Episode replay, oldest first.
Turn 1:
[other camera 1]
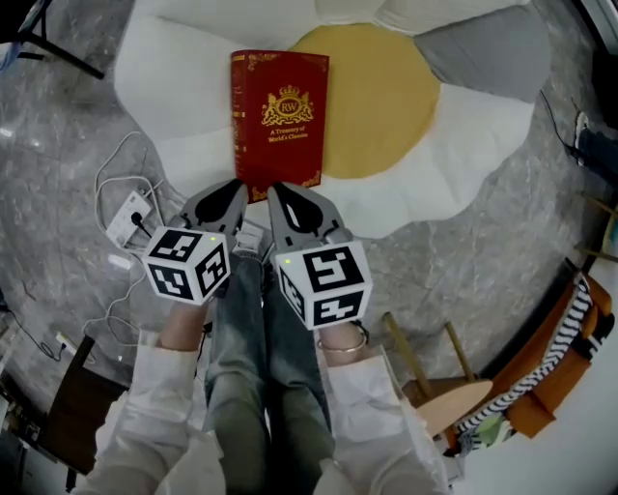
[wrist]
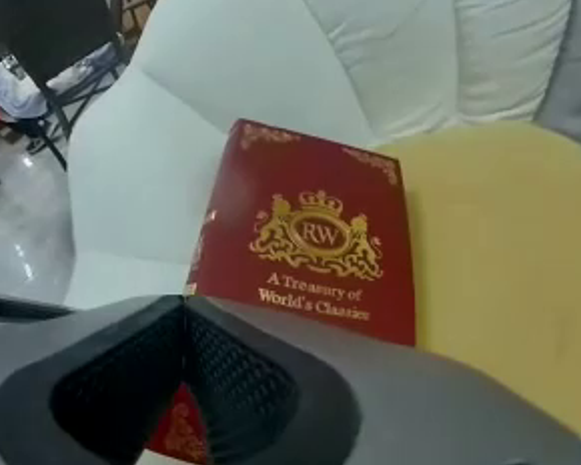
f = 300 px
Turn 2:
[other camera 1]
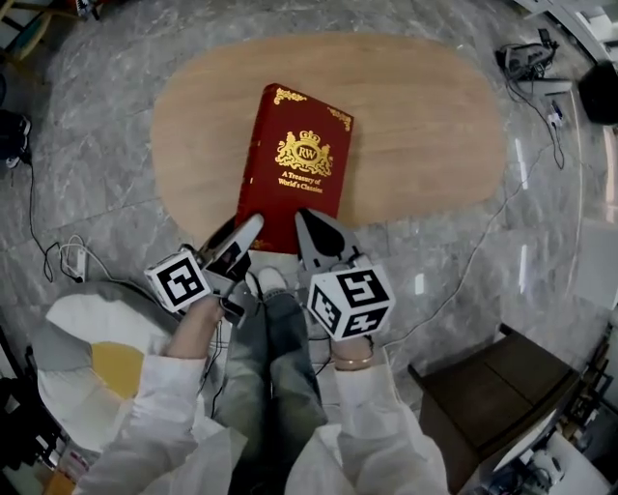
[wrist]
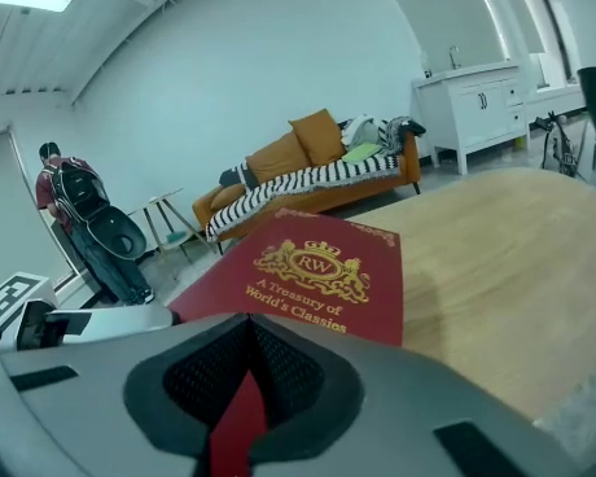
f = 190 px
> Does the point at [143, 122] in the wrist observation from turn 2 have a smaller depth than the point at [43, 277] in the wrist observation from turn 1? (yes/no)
no
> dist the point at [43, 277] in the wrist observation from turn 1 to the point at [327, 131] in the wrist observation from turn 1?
866 millimeters
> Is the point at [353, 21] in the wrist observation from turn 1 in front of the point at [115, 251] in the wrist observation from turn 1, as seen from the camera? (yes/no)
no
